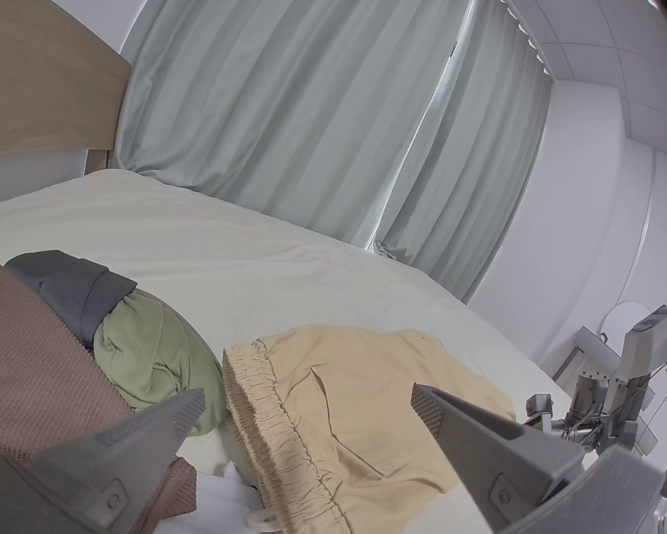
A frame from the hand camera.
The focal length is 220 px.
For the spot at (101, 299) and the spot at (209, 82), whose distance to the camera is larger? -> spot at (209, 82)
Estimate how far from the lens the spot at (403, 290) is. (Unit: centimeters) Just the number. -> 80.8
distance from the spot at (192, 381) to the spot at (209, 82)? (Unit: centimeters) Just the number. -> 112.6
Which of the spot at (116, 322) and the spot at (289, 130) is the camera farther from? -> spot at (289, 130)
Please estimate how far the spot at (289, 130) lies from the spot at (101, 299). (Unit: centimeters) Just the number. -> 104.6
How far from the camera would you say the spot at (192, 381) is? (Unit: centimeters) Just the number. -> 13.1
